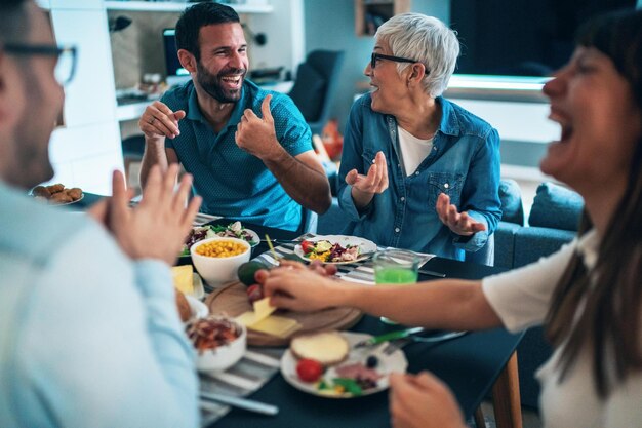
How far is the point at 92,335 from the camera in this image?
2.00 feet

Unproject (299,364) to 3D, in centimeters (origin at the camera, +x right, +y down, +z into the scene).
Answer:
(-4, 25, 97)

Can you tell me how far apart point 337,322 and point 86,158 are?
3.29 m

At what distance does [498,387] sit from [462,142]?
0.81 meters

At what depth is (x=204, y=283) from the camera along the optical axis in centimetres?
139

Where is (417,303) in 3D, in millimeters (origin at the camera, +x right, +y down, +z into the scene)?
(187, 172, 1116)

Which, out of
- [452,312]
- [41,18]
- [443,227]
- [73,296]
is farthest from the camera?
[443,227]

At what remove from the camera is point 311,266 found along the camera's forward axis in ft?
4.44

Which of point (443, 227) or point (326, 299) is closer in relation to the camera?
point (326, 299)

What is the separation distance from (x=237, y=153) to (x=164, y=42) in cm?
284

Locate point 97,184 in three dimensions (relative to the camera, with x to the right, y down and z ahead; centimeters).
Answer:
(-158, -21, 410)

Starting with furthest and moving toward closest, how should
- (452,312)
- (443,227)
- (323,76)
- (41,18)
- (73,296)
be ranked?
(323,76) → (443,227) → (452,312) → (41,18) → (73,296)

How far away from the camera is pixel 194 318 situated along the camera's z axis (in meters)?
1.08

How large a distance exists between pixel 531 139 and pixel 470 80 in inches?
34.9

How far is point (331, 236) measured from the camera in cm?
167

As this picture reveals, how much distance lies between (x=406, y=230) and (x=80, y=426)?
1.43 metres

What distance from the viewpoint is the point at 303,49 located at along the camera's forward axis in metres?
5.71

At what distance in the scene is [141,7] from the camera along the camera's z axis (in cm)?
421

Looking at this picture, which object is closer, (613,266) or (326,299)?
(613,266)

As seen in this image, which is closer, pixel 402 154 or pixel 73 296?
pixel 73 296

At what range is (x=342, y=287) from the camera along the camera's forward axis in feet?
3.80

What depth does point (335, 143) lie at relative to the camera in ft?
19.1

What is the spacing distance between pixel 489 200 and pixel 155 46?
3.78 m
